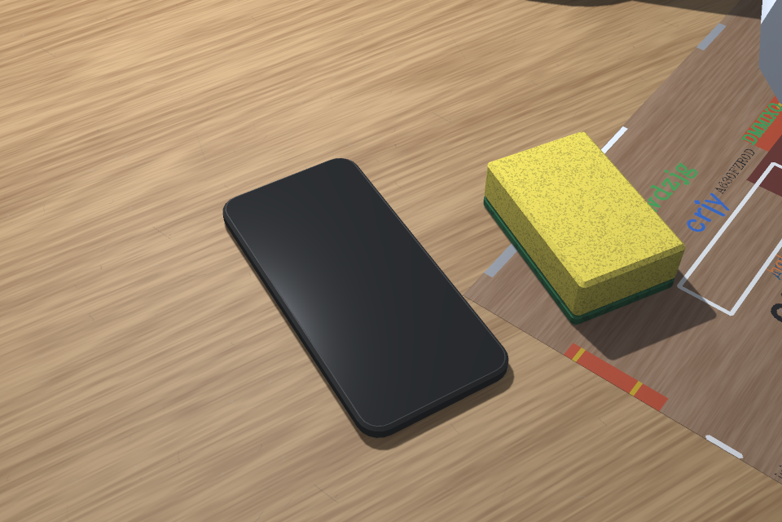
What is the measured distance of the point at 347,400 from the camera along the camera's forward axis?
17.19 inches

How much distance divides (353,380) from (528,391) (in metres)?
0.08

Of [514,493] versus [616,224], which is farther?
[616,224]

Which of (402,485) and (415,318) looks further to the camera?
(415,318)

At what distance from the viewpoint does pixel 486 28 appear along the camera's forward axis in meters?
0.62

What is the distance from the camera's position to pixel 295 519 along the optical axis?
1.340 feet

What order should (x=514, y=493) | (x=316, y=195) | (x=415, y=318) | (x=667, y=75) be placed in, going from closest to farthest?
(x=514, y=493) → (x=415, y=318) → (x=316, y=195) → (x=667, y=75)

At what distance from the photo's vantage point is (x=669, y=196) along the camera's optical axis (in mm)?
529

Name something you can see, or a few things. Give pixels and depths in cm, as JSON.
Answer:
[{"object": "sponge", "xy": [582, 227], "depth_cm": 47.3}]

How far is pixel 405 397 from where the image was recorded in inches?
17.21

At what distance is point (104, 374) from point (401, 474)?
0.461 feet

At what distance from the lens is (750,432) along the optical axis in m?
0.44

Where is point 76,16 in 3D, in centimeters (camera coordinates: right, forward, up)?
(-19.3, 62.4, 14.9)

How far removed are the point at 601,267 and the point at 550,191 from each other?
0.05 m

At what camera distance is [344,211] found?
50.8 centimetres

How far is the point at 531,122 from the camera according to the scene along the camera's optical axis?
56.5 centimetres

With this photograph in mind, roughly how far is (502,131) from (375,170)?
7.6 cm

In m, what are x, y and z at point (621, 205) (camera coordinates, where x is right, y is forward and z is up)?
(0.109, 0.482, 0.026)
